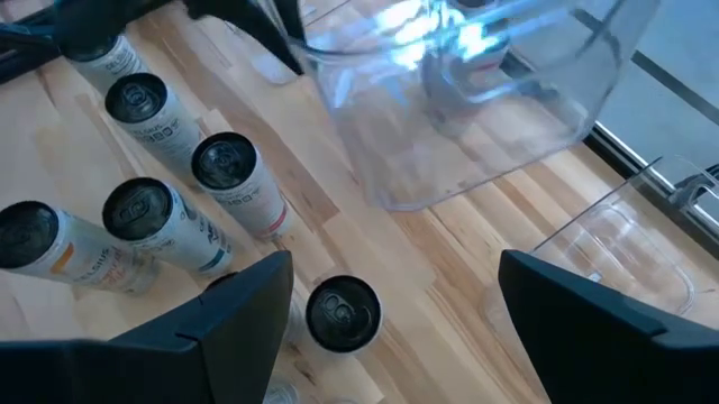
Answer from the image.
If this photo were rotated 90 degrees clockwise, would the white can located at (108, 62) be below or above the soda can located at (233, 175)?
Above.
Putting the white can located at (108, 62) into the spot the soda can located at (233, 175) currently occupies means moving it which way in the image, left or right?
Right.
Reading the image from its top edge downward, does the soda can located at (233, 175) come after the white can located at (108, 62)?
Yes.
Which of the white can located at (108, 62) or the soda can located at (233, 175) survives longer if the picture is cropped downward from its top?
The soda can.
